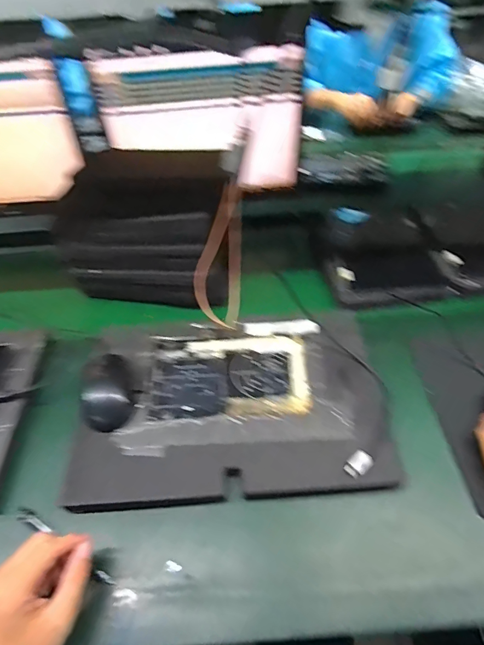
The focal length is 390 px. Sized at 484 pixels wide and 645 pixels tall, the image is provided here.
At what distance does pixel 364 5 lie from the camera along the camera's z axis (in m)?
0.362

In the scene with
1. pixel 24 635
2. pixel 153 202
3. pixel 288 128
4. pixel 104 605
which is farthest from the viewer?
pixel 288 128

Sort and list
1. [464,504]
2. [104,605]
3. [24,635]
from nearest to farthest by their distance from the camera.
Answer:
[24,635] → [104,605] → [464,504]

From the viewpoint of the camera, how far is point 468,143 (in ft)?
3.431

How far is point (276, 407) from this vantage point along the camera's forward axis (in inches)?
19.32

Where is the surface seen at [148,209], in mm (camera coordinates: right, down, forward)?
(-153, -185, 632)

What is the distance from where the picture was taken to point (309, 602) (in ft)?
1.261

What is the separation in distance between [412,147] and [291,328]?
0.841 meters

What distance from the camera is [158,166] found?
63.5 cm

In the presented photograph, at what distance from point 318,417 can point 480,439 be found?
19.1 cm

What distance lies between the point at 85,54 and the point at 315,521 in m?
0.731

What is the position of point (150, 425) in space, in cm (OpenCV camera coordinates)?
(-11.4, 12.9, 48.1)

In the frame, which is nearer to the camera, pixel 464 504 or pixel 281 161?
pixel 464 504

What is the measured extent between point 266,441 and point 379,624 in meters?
0.201

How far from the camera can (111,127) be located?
0.690m

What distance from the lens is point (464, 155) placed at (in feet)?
3.416

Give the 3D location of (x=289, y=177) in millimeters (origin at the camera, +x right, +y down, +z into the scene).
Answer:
(97, -294, 780)

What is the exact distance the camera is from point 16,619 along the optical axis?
32.0cm

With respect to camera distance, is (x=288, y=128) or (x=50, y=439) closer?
(x=50, y=439)

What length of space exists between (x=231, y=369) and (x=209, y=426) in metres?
0.090

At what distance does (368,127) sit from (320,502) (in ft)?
3.577

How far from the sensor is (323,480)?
1.418 ft

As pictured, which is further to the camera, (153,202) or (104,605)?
(153,202)
